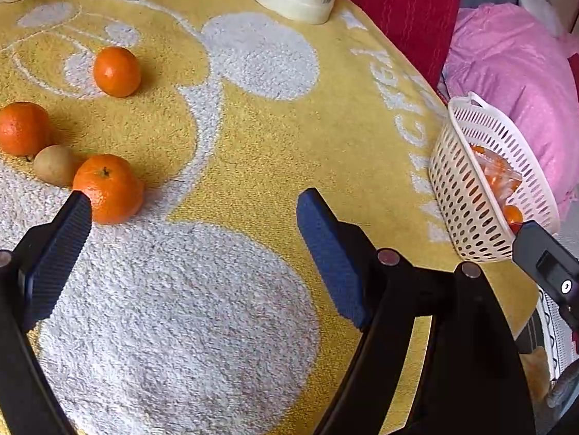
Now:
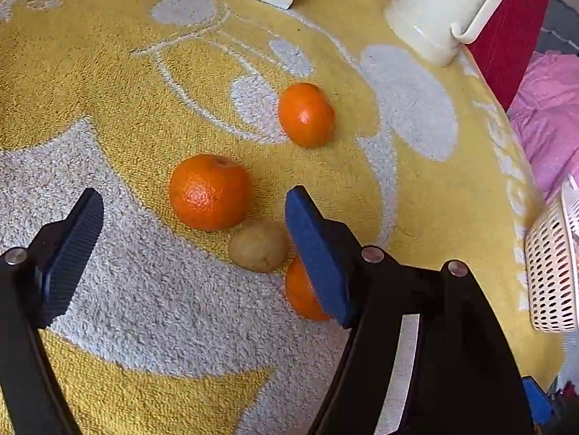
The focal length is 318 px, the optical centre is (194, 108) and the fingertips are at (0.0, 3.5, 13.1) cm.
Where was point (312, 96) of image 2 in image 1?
[116, 56]
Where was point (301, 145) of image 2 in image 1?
[116, 97]
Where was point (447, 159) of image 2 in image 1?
[298, 99]
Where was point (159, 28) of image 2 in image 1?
[18, 31]
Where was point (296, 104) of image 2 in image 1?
[102, 64]
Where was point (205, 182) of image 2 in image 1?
[9, 116]
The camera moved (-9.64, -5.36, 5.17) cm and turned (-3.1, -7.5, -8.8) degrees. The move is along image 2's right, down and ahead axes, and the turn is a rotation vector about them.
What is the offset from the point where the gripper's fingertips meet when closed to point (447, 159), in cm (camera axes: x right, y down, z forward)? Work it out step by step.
Match in image 1: (298, 99)
Lens distortion: too large to triangulate
Estimated depth ≈ 21.9 cm
Right of the camera ≈ 23.0 cm
Down from the camera ≈ 4.7 cm
Offset = (right, down, depth) − fingertips = (23.0, 4.7, 21.9) − (0.0, 3.5, 13.1) = (23.0, 1.2, 8.8) cm
Would closing now pinch that exact spot? no
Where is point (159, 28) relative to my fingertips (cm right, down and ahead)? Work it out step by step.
Match in image 1: (18, 31)
Lens distortion: too large to triangulate
Estimated depth ≈ 24.3 cm
Right of the camera ≈ -2.8 cm
Down from the camera ≈ -6.3 cm
Offset = (right, down, depth) − fingertips = (-2.8, -6.3, 24.3) − (0.0, 3.5, 13.1) = (-2.8, -9.8, 11.2) cm
Would closing now pinch that exact spot? no
